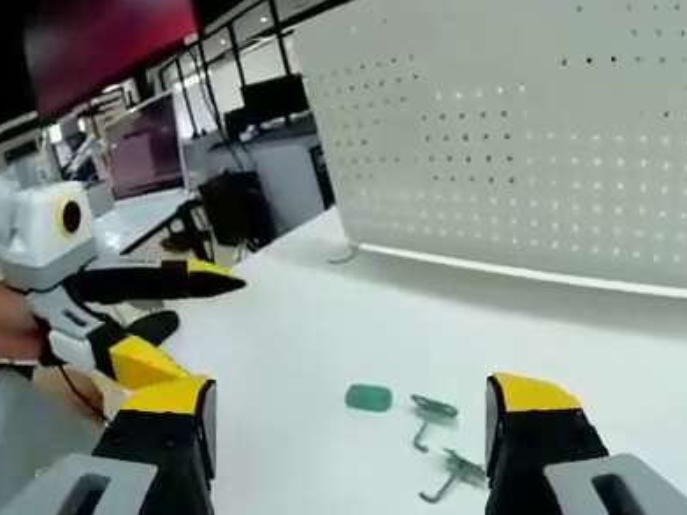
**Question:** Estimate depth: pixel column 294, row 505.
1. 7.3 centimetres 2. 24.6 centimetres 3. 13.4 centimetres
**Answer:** 2

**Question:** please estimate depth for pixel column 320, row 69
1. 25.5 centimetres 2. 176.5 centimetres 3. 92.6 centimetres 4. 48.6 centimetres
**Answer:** 4

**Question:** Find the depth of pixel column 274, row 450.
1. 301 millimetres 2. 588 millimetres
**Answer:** 1

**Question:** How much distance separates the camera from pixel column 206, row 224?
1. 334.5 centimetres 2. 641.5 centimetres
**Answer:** 1

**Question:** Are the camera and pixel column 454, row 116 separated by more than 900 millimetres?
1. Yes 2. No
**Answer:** 2

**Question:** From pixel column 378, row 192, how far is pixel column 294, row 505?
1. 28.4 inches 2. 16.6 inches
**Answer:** 2

